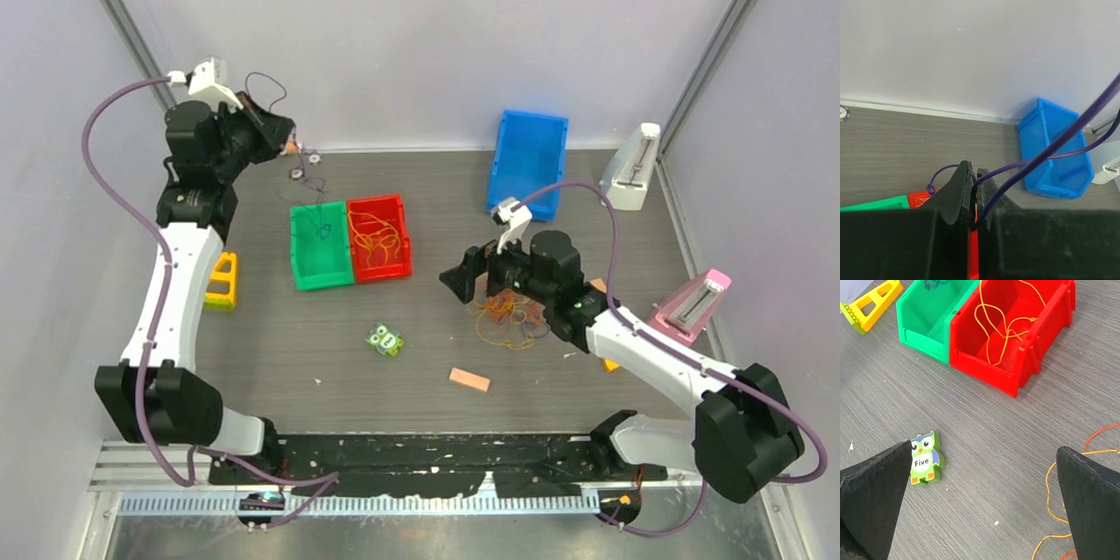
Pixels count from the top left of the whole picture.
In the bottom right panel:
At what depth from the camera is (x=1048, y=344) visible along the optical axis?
35.6 cm

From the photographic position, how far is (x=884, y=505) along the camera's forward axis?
0.372 ft

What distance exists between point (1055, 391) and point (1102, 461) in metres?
0.110

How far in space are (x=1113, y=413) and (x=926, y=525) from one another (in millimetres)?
276

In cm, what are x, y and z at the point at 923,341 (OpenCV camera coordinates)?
(-8.9, -12.4, 40.4)

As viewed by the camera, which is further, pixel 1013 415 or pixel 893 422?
pixel 893 422

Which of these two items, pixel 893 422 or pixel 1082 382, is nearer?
pixel 1082 382

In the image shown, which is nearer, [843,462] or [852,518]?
[852,518]

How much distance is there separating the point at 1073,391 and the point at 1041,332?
88mm

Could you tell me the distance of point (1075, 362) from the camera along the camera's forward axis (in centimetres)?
34.7

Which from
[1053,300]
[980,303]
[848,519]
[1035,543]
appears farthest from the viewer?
[980,303]

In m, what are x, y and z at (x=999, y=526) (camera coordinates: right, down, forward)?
(0.024, 0.127, 0.300)

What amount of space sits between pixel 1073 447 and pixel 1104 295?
243mm

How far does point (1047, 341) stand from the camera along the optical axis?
1.126ft

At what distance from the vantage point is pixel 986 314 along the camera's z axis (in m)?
0.369

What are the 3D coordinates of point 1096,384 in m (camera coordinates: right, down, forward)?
(0.152, -0.047, 0.325)

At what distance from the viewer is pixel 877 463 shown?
108 millimetres

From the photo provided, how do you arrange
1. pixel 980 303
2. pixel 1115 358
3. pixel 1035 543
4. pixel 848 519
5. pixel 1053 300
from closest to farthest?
pixel 848 519
pixel 1035 543
pixel 1053 300
pixel 1115 358
pixel 980 303

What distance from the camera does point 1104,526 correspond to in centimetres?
8.7

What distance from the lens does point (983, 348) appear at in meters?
0.405

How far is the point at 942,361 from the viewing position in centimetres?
38.9

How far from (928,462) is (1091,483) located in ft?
0.898

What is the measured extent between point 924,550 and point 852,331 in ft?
1.554
